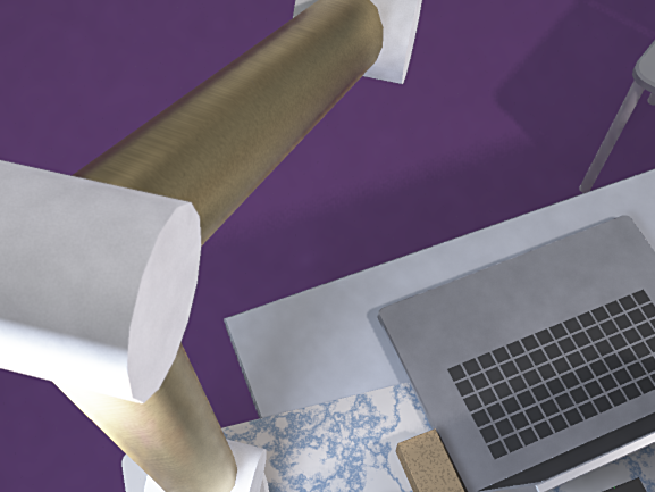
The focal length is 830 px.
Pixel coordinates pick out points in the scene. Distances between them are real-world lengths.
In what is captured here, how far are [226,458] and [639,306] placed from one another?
21.96 inches

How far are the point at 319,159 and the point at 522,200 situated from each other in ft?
1.790

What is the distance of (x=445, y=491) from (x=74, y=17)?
2053 millimetres

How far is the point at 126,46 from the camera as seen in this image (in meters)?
2.420

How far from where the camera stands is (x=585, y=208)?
1075 millimetres

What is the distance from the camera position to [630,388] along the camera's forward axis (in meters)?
0.941

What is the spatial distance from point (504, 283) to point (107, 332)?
0.750 meters

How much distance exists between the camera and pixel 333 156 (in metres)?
2.243

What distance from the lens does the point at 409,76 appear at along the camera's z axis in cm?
238.3

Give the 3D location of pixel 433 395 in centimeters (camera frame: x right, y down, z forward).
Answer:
(11.8, 16.7, 93.3)

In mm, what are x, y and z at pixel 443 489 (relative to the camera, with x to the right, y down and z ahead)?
(119, 251, 863)

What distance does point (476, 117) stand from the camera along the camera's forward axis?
2.315 meters

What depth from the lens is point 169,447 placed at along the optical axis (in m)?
0.526

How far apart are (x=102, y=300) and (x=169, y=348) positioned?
0.222 ft

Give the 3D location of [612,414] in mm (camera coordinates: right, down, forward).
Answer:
(315, 186, 927)

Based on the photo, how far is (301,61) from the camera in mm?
529

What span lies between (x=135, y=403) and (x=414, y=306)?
1.937ft

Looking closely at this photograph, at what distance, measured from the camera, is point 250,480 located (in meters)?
0.758
